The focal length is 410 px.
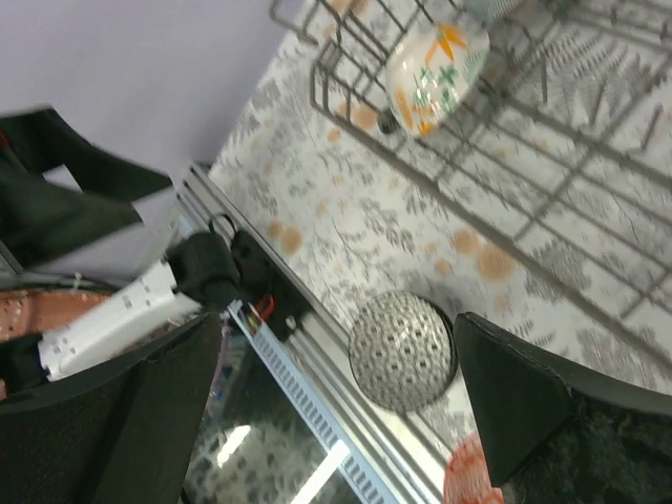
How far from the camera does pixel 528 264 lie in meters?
0.414

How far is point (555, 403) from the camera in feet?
0.222

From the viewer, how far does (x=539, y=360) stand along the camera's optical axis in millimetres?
88

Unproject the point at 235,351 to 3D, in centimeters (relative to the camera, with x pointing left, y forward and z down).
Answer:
(16.3, 64.3, 14.8)

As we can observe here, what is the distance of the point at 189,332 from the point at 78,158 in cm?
28.8

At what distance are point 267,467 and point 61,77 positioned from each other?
0.623m

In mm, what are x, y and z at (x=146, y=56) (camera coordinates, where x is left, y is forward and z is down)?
(295, 621, -307)

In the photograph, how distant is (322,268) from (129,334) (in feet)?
0.845

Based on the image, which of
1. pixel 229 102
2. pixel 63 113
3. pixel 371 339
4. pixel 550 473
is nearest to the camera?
pixel 550 473

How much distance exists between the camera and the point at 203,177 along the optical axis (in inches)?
29.75

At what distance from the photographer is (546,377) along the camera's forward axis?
0.078m

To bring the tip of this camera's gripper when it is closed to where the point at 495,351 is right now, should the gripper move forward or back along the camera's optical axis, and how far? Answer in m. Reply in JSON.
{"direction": "back", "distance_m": 0.053}

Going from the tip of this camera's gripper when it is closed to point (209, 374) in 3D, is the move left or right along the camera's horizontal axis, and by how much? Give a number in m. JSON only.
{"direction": "left", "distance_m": 0.037}

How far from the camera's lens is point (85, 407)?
0.062 m

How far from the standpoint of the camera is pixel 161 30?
2.008ft

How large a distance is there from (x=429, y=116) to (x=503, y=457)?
0.350 m

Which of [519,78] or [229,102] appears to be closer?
[519,78]

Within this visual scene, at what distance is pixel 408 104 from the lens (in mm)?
394

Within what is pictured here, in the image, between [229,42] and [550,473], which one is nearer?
[550,473]

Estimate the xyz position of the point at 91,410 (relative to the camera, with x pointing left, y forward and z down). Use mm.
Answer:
(39, 63, 24)

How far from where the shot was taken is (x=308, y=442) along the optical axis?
539 millimetres

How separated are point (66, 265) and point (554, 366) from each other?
865mm

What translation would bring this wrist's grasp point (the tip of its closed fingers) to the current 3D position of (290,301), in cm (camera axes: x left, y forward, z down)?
(6.9, 43.3, 4.5)

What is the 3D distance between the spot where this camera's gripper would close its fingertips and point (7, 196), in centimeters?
24.8

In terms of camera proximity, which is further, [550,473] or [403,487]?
[403,487]

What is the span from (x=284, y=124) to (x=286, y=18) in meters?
0.197

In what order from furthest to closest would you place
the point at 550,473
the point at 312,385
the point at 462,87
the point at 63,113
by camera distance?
the point at 63,113 > the point at 312,385 > the point at 462,87 > the point at 550,473
